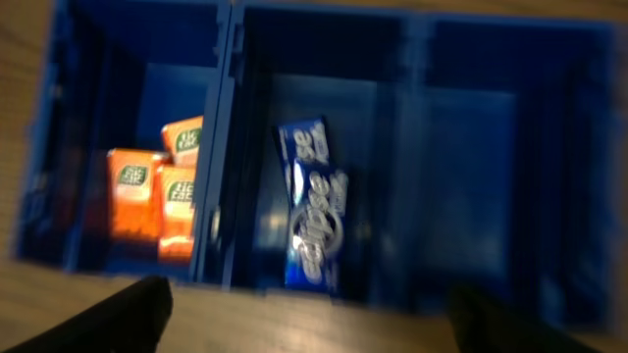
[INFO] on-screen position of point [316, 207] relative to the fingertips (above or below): Above.
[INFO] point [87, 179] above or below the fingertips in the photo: Above.
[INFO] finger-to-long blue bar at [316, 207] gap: 0.09m.
